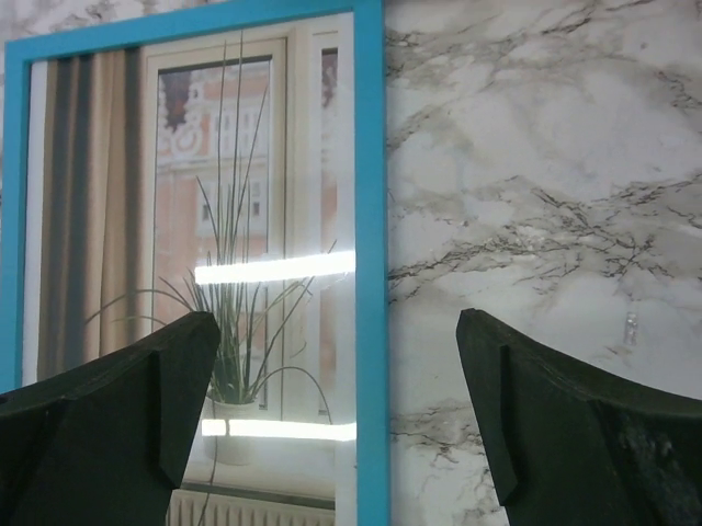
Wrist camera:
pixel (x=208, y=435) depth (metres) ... 0.328
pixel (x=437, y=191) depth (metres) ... 0.300
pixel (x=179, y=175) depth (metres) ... 0.337
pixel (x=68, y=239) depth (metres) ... 0.359
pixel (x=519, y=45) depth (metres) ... 0.291
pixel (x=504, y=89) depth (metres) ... 0.292
